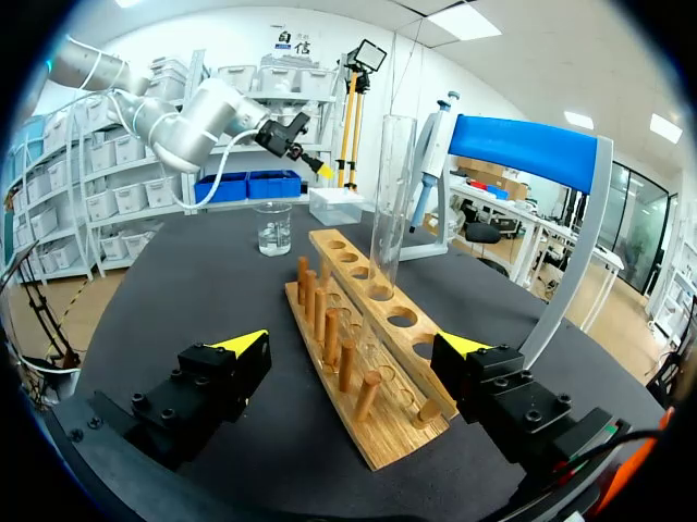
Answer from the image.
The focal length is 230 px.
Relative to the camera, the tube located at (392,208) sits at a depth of 0.136 m.
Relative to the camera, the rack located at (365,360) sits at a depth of 0.193 m.
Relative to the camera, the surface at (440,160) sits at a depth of 0.288 m.
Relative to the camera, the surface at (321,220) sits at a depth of 0.561 m.
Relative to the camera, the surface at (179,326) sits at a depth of 0.206 m.
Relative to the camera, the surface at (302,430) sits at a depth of 0.136 m.
